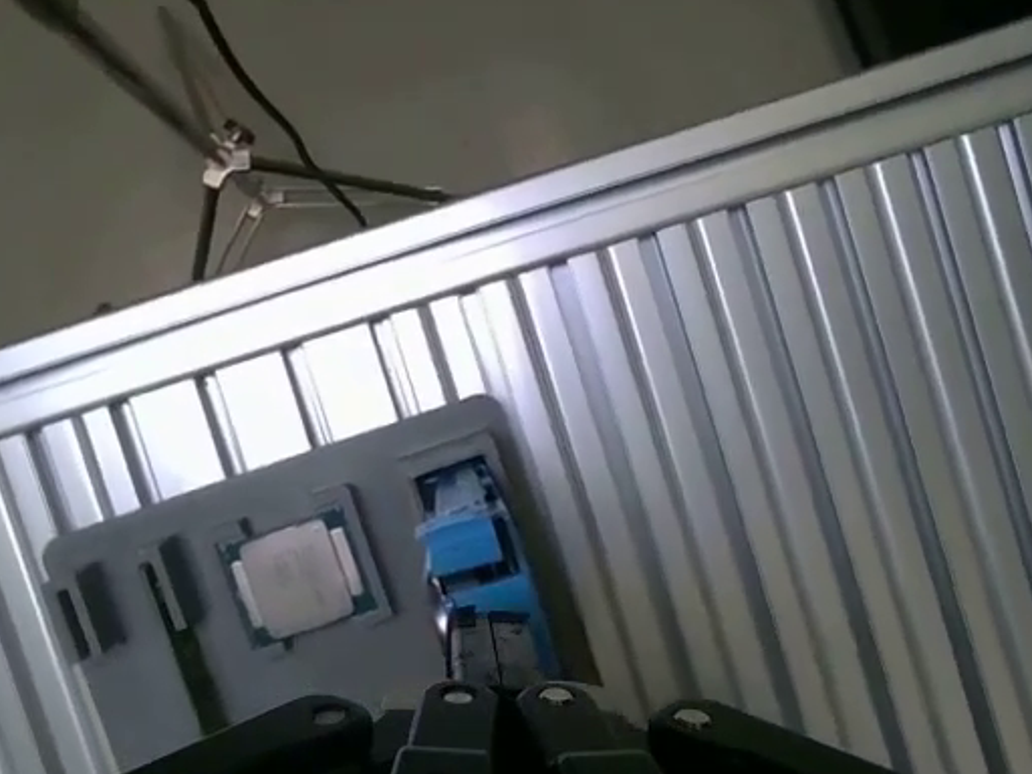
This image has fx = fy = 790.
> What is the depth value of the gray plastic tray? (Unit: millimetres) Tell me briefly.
333 millimetres from the camera.
